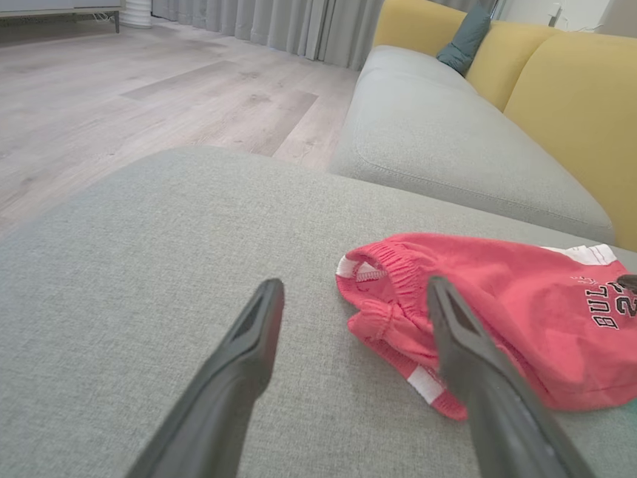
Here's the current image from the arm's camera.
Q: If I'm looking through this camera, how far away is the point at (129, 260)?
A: It's 269 millimeters away.
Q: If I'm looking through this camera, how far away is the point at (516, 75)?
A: It's 1497 millimeters away.
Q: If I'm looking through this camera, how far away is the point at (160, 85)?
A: It's 1852 millimeters away.
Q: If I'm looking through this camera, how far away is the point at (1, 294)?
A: It's 235 millimeters away.
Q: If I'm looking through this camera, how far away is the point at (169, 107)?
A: It's 1611 millimeters away.
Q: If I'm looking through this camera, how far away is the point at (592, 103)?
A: It's 888 millimeters away.
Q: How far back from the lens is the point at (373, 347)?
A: Looks like 224 millimeters.
